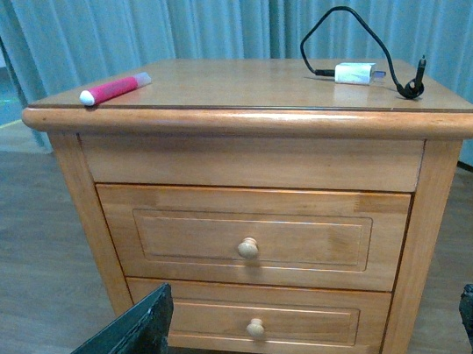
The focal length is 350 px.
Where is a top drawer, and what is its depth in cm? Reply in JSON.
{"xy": [338, 164], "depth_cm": 37.7}
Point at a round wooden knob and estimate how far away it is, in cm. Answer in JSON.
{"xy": [248, 250], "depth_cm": 43.2}
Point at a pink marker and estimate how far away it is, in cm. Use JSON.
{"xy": [98, 94], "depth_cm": 36.9}
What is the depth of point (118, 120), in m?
0.36
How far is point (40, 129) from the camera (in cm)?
38.2
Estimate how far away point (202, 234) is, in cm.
44.5
